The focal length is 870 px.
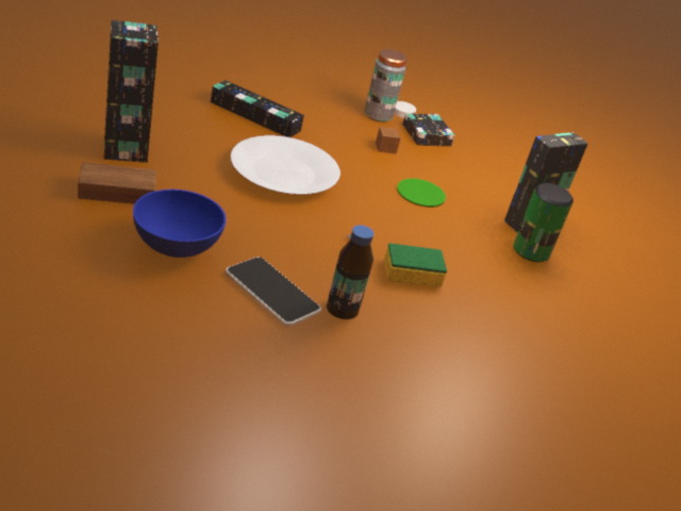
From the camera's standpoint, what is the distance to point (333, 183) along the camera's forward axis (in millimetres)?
1502

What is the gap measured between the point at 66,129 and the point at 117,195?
0.235 metres

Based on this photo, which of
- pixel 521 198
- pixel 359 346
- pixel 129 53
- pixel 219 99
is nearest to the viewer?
pixel 359 346

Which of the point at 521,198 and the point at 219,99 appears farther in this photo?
the point at 219,99

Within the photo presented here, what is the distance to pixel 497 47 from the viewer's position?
90.13 inches

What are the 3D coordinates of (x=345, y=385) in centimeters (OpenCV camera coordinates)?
(0.6, 17.0, 113.4)

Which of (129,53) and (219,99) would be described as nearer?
(129,53)

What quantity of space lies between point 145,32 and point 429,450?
78.3 cm

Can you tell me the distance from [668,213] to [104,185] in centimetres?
108.3

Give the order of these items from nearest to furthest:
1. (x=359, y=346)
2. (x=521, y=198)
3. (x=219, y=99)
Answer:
1. (x=359, y=346)
2. (x=521, y=198)
3. (x=219, y=99)

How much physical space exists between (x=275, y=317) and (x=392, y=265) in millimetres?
215

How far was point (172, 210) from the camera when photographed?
4.371ft

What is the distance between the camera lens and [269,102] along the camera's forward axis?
5.475 ft

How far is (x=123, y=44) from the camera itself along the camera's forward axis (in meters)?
1.341

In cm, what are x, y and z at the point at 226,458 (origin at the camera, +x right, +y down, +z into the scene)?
(-13.1, 23.2, 99.8)

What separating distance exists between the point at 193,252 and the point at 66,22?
2.830ft

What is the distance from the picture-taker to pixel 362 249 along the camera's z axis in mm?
1185

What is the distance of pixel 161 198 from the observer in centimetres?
131.9

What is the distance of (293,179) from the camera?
152.0cm

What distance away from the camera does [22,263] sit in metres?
1.200

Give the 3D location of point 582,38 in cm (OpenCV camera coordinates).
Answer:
(69.7, -62.3, 249.6)

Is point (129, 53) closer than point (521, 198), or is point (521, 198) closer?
point (129, 53)

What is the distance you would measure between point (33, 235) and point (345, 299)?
0.456m
